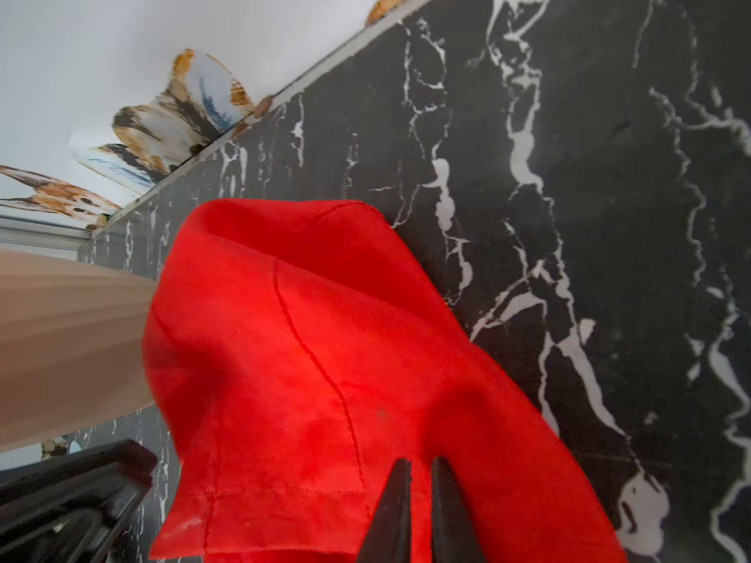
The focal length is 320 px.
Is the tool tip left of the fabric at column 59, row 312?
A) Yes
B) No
B

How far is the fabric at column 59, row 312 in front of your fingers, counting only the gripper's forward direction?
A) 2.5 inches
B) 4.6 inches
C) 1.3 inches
B

